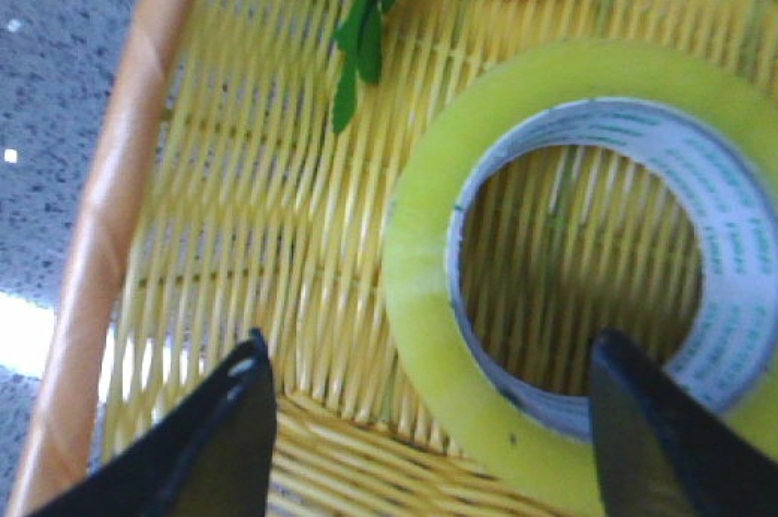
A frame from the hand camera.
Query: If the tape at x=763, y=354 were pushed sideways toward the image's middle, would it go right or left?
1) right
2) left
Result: 2)
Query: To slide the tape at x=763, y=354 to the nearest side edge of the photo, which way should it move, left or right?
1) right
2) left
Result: 1)
